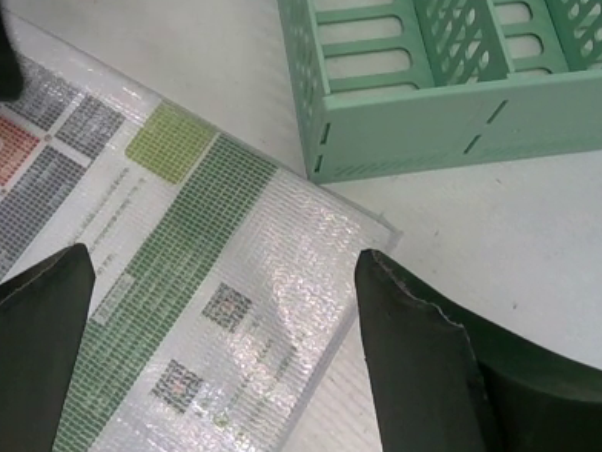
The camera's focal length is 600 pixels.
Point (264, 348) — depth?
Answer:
0.301 m
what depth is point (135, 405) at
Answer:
0.289 m
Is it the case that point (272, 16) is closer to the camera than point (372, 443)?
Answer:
no
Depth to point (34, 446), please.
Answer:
0.110 m
